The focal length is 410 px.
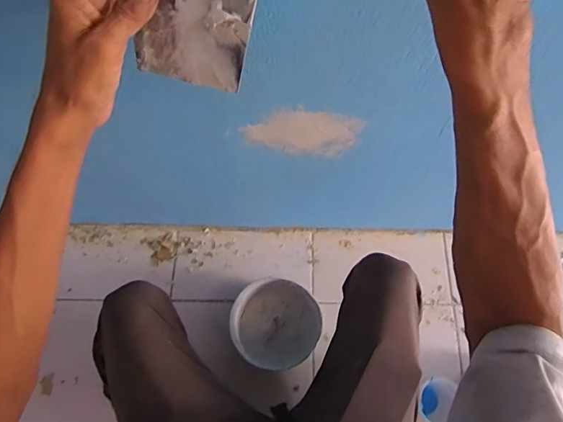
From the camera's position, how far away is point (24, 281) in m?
0.316

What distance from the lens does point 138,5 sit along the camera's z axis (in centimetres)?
28.4

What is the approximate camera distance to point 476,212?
0.950 feet

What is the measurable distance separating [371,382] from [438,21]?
0.506m

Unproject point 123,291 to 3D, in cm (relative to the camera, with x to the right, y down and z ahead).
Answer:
(-27.9, 14.2, 72.3)

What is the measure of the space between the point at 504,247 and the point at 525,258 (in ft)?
0.050

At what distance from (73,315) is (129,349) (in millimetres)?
332

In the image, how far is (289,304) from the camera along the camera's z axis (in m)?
0.900

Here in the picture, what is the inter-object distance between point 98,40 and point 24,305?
21.0 cm

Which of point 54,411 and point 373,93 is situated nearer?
point 373,93

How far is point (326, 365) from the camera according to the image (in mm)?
653

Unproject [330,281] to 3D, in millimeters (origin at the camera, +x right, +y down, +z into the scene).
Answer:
(114, 163, 938)

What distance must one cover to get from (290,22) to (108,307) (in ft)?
1.892

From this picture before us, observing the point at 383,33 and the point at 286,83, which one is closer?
the point at 383,33

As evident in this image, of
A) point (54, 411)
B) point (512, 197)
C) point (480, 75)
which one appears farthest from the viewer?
point (54, 411)

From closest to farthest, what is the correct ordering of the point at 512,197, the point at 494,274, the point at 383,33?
the point at 512,197 → the point at 494,274 → the point at 383,33

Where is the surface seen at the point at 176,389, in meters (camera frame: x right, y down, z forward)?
(-0.161, 0.275, 0.629)

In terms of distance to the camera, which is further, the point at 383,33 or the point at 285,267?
the point at 285,267

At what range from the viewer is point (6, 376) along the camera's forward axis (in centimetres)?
31.9

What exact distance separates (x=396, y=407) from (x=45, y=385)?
73.0 centimetres

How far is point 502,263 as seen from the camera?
0.954ft

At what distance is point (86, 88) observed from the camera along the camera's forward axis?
28.9 cm

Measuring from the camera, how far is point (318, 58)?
417 millimetres
